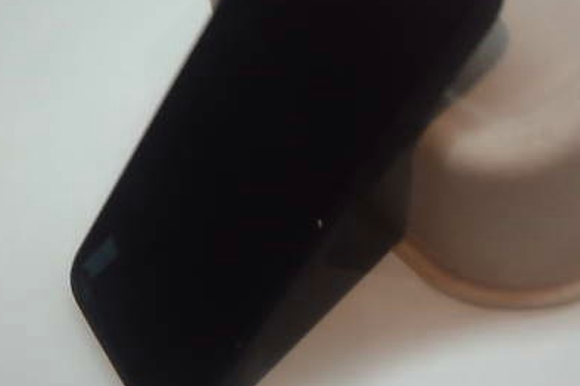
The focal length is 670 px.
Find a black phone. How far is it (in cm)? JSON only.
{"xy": [243, 218], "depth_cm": 19.3}
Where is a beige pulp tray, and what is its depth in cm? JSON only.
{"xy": [560, 171], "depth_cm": 16.5}
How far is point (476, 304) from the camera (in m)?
0.200
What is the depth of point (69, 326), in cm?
24.8
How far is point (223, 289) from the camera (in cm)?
19.5
